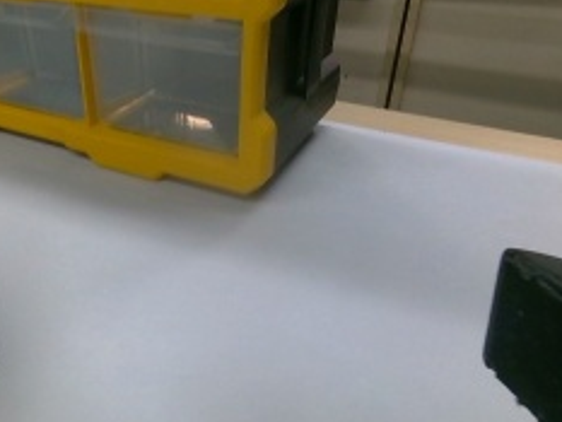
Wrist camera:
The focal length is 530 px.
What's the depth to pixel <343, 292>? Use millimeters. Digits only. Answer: 266
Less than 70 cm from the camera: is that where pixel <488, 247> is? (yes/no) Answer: Yes.
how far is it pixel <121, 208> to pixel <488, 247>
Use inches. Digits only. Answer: 8.3
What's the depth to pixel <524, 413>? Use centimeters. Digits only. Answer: 21.5
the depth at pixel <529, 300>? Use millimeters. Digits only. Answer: 89
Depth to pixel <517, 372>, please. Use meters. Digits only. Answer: 0.093
